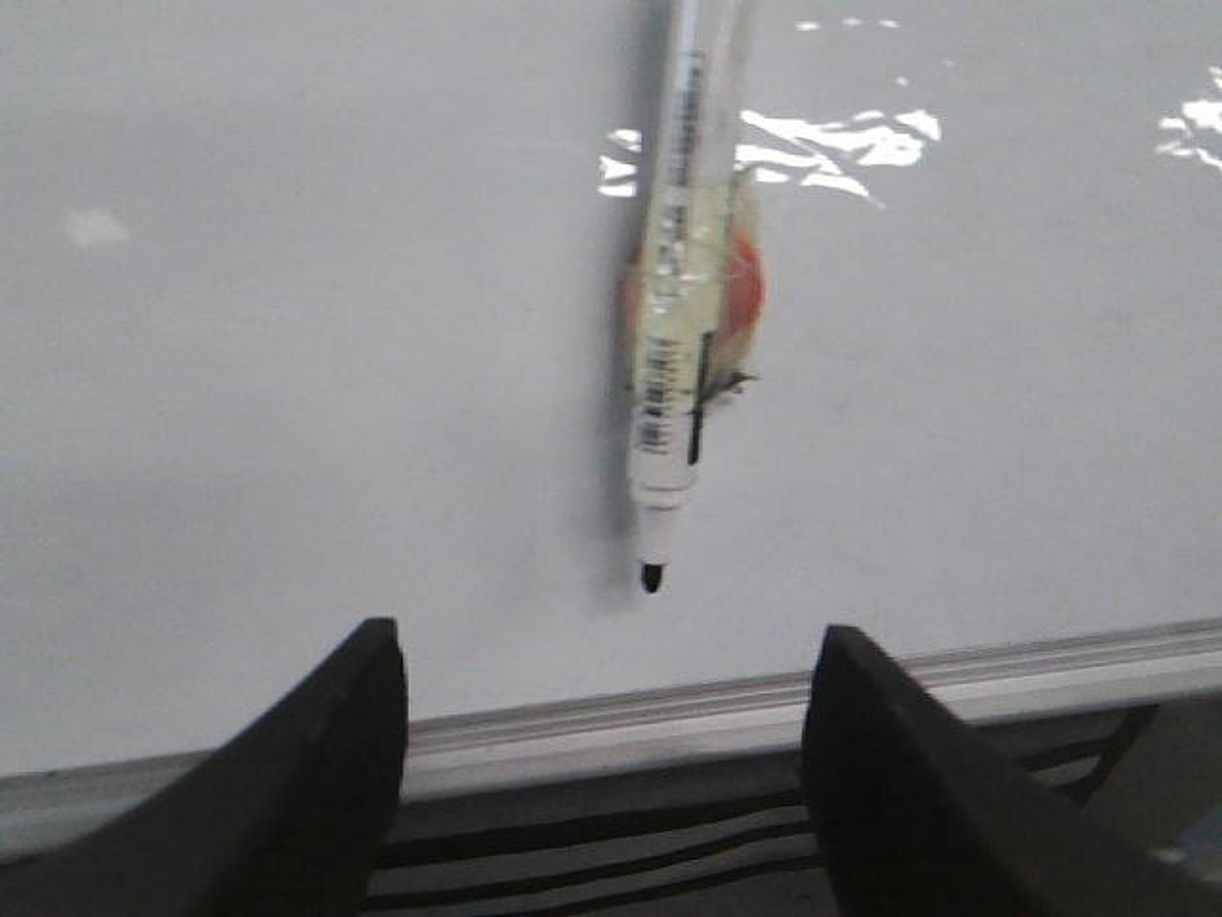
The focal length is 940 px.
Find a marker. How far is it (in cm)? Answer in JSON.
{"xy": [684, 256], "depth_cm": 18.2}
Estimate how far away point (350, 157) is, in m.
0.194
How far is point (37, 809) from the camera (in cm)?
22.0
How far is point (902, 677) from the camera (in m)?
0.100
